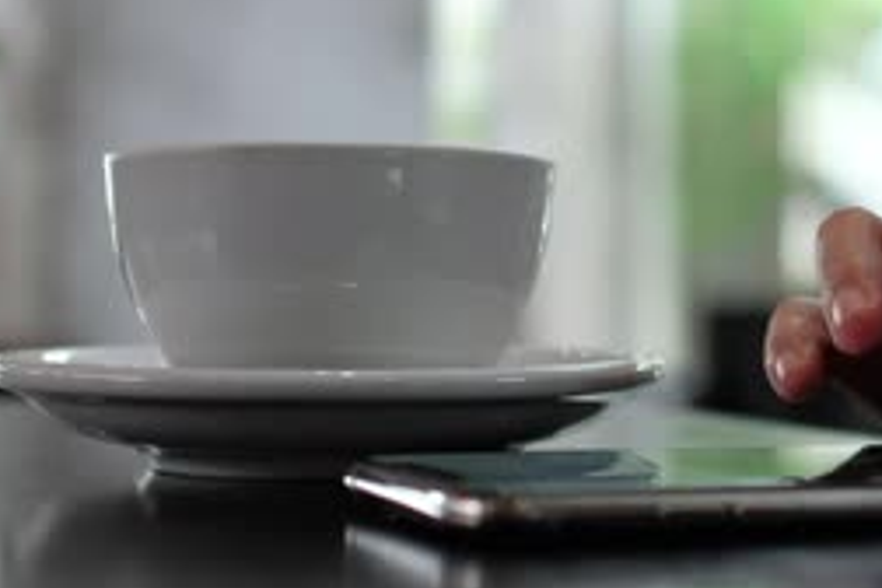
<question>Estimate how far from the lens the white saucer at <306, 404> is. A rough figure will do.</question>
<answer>25 inches</answer>
